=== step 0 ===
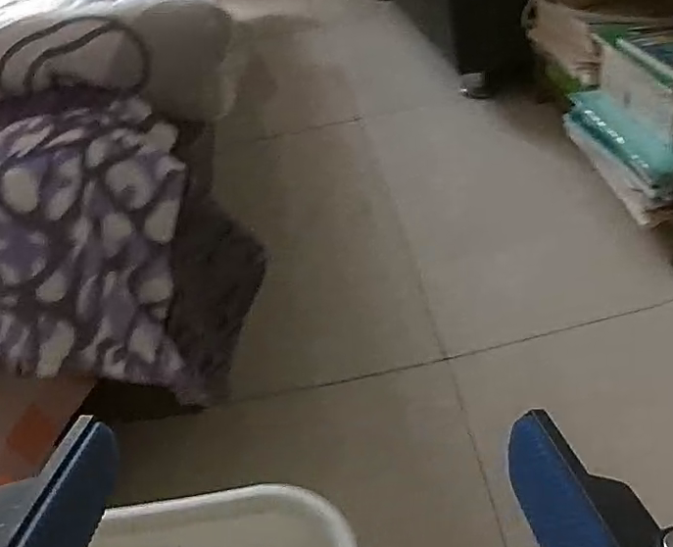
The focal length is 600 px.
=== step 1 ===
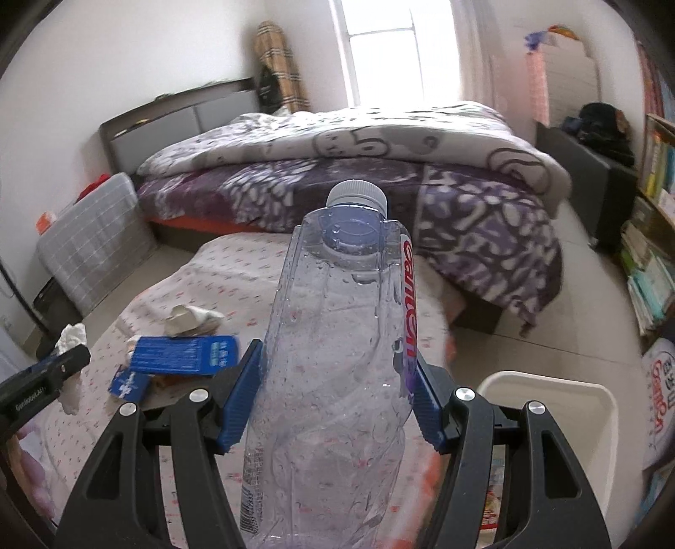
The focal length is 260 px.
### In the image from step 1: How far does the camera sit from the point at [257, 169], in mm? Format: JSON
{"result_mm": 686}

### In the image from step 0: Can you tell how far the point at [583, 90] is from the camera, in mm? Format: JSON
{"result_mm": 827}

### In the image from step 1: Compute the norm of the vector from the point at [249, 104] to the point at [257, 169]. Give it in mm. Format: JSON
{"result_mm": 1786}

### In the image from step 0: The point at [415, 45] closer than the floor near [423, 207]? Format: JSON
{"result": false}

